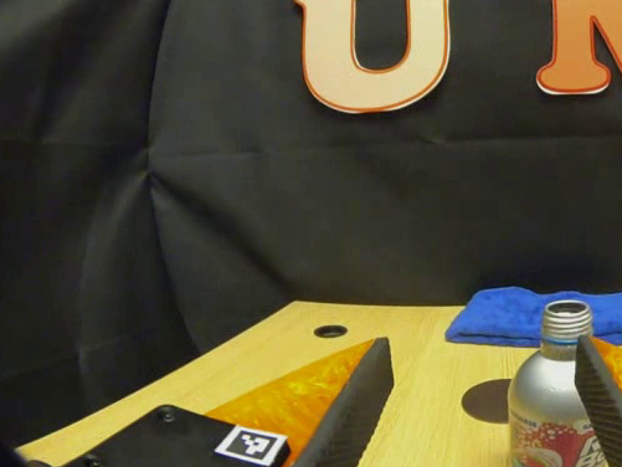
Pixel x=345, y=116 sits 22.5 in from the camera.
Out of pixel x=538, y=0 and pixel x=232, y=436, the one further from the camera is pixel x=538, y=0.
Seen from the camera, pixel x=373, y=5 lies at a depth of 20.1 in.
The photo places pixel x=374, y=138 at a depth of 22.1 in.
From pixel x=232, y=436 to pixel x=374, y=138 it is 20.9 in.
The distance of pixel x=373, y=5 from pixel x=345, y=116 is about 7.9 in.
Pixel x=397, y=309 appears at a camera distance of 25.0 in.
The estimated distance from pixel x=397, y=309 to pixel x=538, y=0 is 23.3 in.
